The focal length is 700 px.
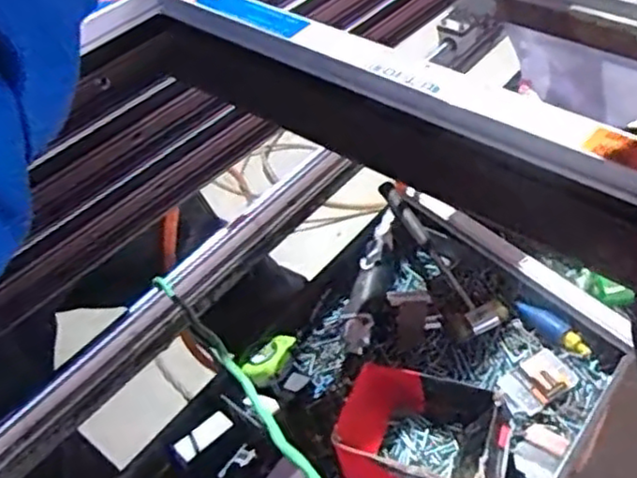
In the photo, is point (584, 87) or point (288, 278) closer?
point (584, 87)

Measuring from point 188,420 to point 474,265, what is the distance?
436mm

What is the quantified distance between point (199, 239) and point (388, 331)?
285 millimetres

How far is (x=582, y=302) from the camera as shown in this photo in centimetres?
87.8

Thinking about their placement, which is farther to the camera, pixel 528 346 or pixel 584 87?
pixel 584 87

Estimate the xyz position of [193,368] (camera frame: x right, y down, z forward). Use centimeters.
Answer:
(-29.5, 30.8, 168.3)

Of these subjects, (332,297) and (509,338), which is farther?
(332,297)

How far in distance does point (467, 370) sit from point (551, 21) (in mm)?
552

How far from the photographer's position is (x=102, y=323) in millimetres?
1203

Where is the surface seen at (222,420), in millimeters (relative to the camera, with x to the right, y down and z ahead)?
(-116, 222, 863)

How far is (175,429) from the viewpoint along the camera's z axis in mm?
857

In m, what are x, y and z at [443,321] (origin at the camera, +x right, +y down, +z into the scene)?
(0.168, 0.110, 0.927)

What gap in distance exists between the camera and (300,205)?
0.932 m

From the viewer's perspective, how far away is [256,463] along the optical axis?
0.848m

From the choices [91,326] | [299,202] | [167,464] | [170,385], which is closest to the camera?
[167,464]

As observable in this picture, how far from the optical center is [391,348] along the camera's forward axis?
36.43 inches

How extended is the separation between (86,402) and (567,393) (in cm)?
55.8

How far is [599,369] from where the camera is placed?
0.844m

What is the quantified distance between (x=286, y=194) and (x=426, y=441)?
360 mm

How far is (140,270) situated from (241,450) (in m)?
0.250

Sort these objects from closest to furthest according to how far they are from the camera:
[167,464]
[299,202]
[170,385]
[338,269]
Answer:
[167,464]
[299,202]
[338,269]
[170,385]

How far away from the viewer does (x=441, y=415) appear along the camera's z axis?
2.612 ft

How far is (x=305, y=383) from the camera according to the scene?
0.893 metres
